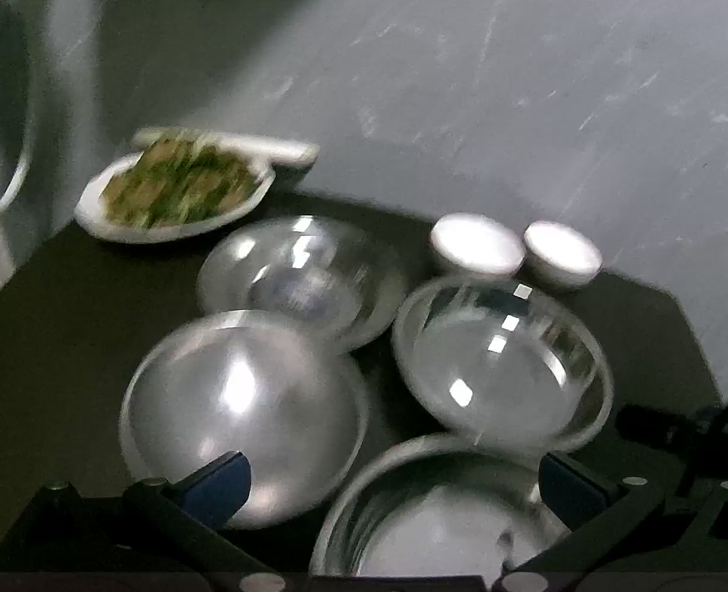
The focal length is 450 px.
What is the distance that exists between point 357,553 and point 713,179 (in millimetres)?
504

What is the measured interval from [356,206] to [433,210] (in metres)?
0.082

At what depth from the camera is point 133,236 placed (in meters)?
0.327

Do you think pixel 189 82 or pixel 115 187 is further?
pixel 189 82

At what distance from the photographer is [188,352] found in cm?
23.7

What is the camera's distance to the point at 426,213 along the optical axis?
0.482 meters

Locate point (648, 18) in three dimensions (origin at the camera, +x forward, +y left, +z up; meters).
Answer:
(0.306, -0.262, 0.280)

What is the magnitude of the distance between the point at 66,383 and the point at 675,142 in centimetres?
57.6

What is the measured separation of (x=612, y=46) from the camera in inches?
13.19

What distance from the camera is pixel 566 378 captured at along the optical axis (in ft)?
1.030

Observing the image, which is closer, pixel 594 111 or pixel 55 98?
pixel 594 111

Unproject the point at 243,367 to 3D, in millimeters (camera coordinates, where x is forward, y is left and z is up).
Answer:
(250, 69, -40)

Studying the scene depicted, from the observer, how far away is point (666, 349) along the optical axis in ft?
1.201

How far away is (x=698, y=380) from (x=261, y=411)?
0.387 meters

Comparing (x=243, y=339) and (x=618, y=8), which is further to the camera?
(x=618, y=8)

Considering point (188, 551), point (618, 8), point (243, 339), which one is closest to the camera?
point (188, 551)

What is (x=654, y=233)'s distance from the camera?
17.03 inches

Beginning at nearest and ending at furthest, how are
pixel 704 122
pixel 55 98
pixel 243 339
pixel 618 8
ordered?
1. pixel 243 339
2. pixel 618 8
3. pixel 704 122
4. pixel 55 98

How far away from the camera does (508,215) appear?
0.465m

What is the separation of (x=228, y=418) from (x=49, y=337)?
0.164 m

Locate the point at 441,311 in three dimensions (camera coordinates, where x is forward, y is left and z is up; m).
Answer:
(0.340, -0.059, -0.012)

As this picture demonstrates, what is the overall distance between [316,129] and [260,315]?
0.265 m

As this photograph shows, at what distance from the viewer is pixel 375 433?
25.4 centimetres
